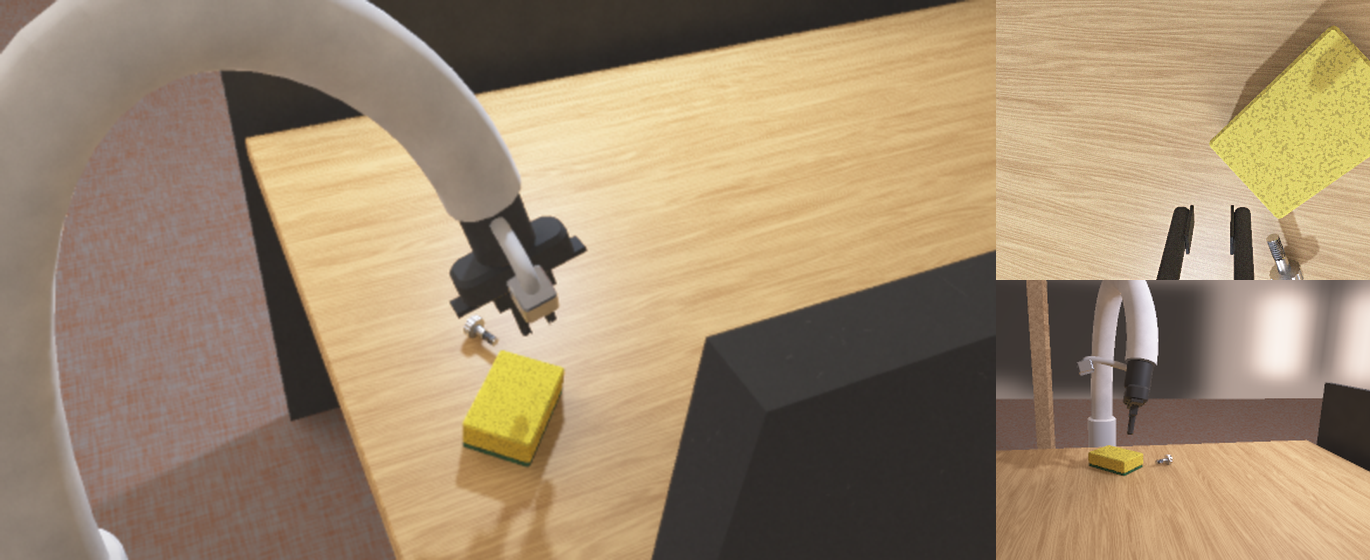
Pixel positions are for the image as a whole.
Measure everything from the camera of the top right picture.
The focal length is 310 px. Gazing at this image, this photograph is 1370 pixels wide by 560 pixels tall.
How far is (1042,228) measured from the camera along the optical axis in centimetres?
35.4

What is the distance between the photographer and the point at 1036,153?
321 millimetres

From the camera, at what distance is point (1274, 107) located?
0.168 metres

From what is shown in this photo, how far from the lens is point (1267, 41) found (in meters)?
0.188

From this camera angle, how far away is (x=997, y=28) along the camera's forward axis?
0.292 meters

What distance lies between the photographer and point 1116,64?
9.74 inches

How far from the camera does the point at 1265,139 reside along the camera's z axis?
6.94 inches

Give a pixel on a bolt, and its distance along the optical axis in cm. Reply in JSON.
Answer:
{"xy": [1284, 267], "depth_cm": 21.8}

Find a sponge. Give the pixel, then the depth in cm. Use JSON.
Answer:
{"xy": [1313, 124], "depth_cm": 16.0}

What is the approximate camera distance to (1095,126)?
0.910 ft
